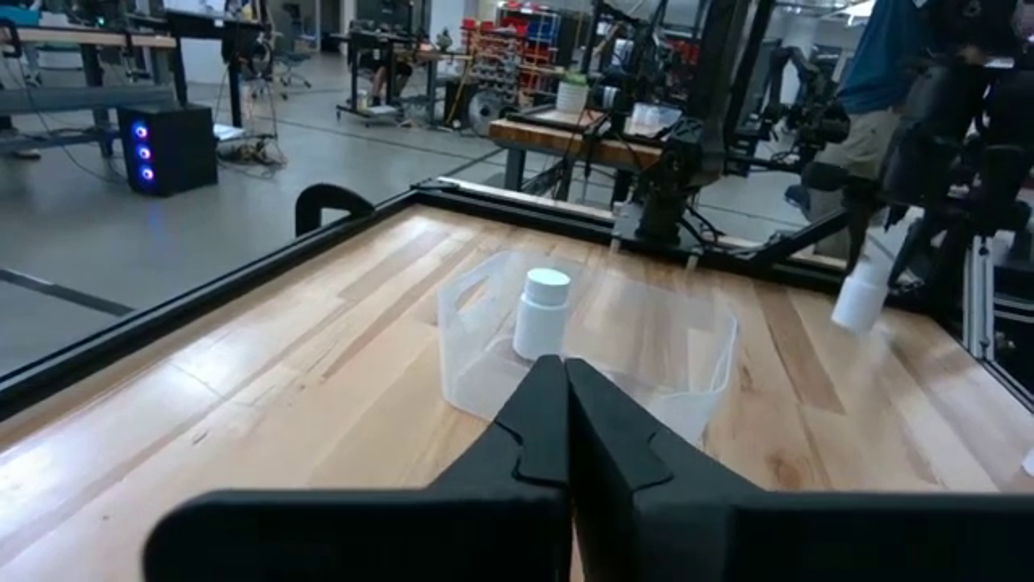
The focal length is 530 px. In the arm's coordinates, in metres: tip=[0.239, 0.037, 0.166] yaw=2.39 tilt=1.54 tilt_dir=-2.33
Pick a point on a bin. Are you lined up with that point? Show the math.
Bin: at (582, 346)
Going straight down, the gripper lands: below the picture
Gap right in the picture ≈ 0.069 m
Gap up in the picture ≈ 0.344 m
Picture right, in the arm's axes = (cos(yaw), sin(yaw)) = (cos(2.39), sin(2.39)) = (-0.731, 0.683)
Picture up, in the arm's axes = (-sin(yaw), cos(yaw)) = (-0.683, -0.731)
Move = gap right × picture right + gap up × picture up = 0.069 × (-0.731, 0.683) + 0.344 × (-0.683, -0.731) = (-0.285, -0.204) m
New position = tip + move = (0.239, 0.037) + (-0.285, -0.204) = (-0.046, -0.167) m
Length of the move = √((-0.285)² + (-0.204)²) = 0.350 m
Lined up (within 0.02 m)? 0.350 ≥ 0.02, so no
